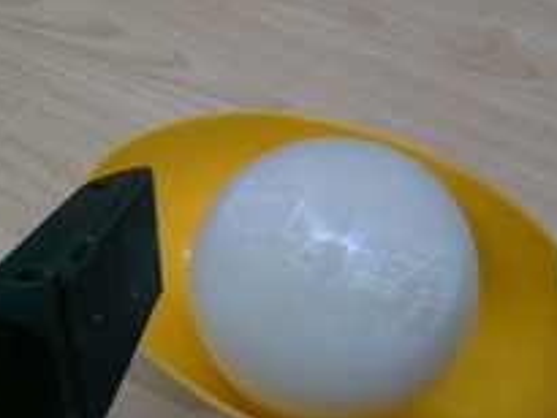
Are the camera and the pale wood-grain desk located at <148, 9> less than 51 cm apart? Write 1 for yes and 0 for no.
1
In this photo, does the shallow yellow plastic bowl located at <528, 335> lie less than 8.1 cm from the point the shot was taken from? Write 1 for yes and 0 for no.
0
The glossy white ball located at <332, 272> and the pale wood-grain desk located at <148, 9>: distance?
around 18.6 cm
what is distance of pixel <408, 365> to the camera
around 11.8 cm
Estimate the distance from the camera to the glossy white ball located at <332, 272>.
around 12.3 cm
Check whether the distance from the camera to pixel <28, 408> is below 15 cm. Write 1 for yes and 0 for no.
1
